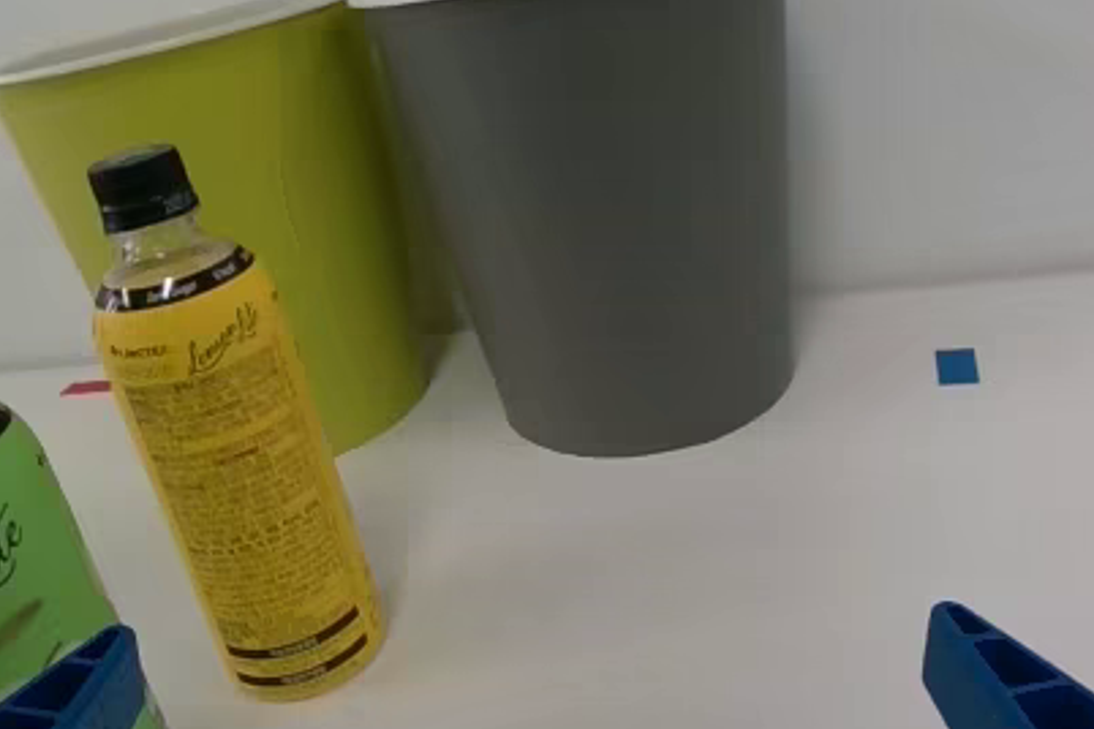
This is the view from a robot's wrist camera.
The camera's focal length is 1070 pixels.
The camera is 267 millimetres above the work surface.
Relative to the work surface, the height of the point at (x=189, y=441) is 116 millimetres.
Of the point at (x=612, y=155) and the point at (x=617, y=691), the point at (x=617, y=691) is lower.
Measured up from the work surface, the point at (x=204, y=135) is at 185 millimetres.
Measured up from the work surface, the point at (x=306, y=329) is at 77 millimetres.
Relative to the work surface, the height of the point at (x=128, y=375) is 142 millimetres.
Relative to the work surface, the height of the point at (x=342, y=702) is 0 millimetres.
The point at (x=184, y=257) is 172 millimetres above the work surface.
